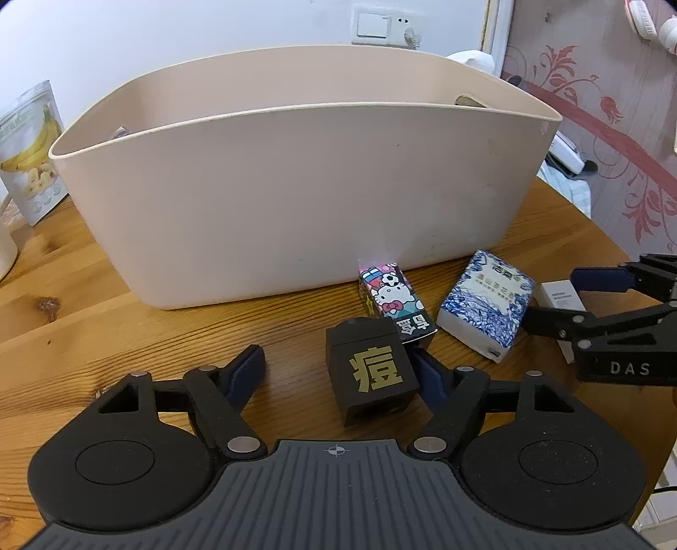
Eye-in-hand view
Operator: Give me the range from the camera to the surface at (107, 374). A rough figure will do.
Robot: 15 cm
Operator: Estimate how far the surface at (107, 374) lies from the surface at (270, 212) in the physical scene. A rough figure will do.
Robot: 14 cm
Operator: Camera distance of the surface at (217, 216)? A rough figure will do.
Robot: 13 cm
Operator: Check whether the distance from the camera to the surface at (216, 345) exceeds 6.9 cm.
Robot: yes
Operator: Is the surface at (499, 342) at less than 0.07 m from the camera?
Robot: no
